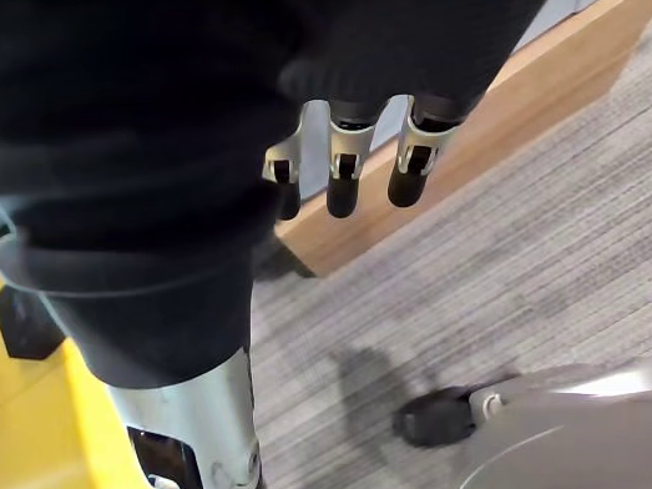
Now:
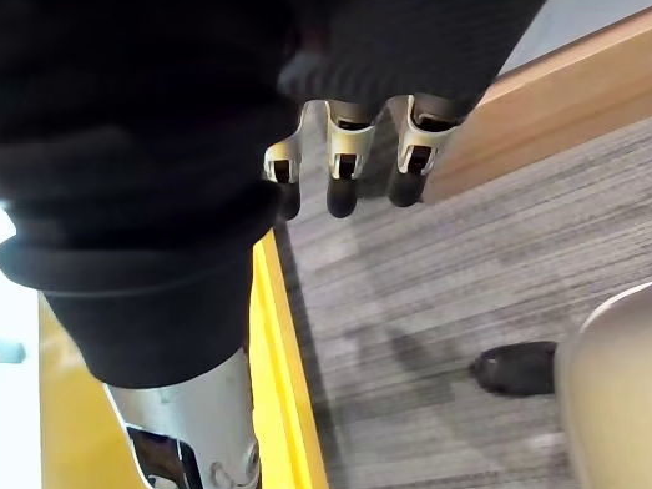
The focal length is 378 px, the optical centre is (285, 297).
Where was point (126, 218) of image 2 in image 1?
on the gripper
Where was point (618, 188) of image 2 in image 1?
[472, 238]
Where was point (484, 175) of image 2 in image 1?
[360, 245]
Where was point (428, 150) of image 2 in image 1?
on the gripper
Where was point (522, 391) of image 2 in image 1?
[445, 439]
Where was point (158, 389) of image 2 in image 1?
on the gripper
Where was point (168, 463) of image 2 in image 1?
on the gripper
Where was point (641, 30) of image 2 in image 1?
hidden
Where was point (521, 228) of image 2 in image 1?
[404, 286]
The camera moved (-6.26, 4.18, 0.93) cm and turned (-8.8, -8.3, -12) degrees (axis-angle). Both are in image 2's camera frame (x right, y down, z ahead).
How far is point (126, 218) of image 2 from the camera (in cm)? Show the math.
Match in image 1: it moves with the camera, so can't triangulate
Depth ≈ 5.0 cm
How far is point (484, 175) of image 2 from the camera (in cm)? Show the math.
Match in image 1: (360, 245)
Lens distortion: small
With the camera's turn undone = (360, 245) rotated by (8.8, 8.3, 12) degrees = (439, 205)
Shift in x = 439 - 484 = -45 px
Pixels from centre = 439 - 285 = 154 px
Depth = (focal length * move right - pixels from centre * move ahead) / shift = (378 * (-6.26) - 154 * 0.93) / (-45) = (-2366.28 - 143.22) / (-45) = -2509.5 / (-45) = 55.8 cm
